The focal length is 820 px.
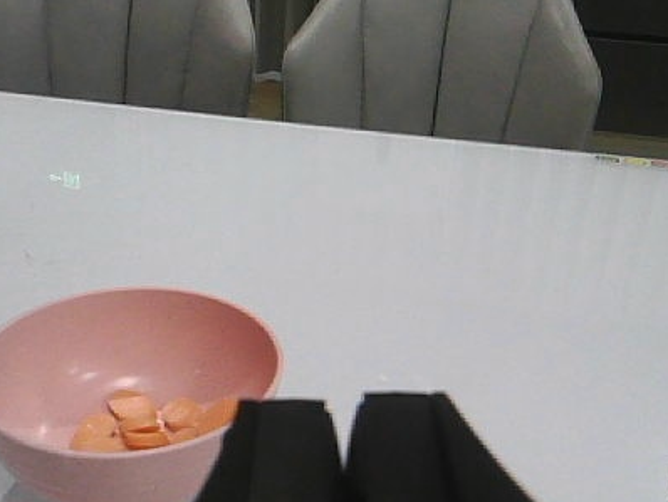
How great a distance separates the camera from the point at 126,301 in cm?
43.0

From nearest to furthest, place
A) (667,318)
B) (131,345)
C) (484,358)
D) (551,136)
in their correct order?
1. (131,345)
2. (484,358)
3. (667,318)
4. (551,136)

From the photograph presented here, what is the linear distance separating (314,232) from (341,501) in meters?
0.565

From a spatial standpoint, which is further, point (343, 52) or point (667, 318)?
point (343, 52)

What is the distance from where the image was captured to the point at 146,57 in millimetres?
1390

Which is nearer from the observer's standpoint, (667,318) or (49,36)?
(667,318)

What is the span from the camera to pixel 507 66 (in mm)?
1277

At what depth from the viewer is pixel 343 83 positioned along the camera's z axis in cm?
128.1

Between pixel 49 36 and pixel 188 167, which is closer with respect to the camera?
pixel 188 167

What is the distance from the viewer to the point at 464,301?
0.571 m

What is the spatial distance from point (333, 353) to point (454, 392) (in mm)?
76

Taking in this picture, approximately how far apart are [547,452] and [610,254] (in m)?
0.277

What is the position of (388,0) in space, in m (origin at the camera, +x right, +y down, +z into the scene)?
(0.086, -0.394, 1.298)

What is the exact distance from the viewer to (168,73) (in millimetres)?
1377

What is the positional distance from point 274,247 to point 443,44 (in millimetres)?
796

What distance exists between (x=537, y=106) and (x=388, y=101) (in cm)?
23.5

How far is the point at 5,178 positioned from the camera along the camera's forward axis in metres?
0.713

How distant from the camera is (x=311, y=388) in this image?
46.1 cm

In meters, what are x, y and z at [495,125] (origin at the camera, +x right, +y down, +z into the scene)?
(0.254, -0.198, 1.297)

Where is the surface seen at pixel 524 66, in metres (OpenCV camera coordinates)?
(0.290, -0.281, 1.259)

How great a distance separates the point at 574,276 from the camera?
62.1 centimetres

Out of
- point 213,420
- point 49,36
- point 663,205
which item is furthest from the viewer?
point 49,36

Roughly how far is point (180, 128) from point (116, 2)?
61.1cm
